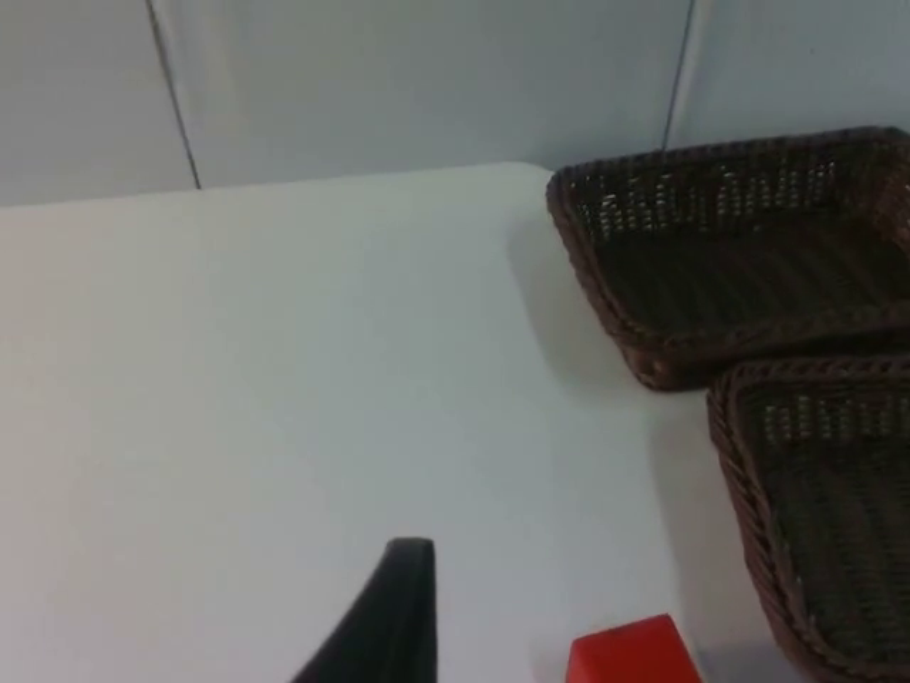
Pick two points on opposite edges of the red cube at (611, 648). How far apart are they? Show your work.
Real size ≈ 5.2 cm
Opposite edges: (570, 648), (687, 648)
Apparent size = 687 − 570 = 117 px
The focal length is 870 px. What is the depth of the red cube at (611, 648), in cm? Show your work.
Depth = focal length × real size / apparent size = 870 × 5.2 / 117 = 38.7 cm
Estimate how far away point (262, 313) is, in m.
0.61
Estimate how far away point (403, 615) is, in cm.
9.1
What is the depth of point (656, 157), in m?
0.62
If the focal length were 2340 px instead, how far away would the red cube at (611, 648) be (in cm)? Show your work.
Depth = focal length × real size / apparent size = 2340 × 5.2 / 117 = 104.0 cm
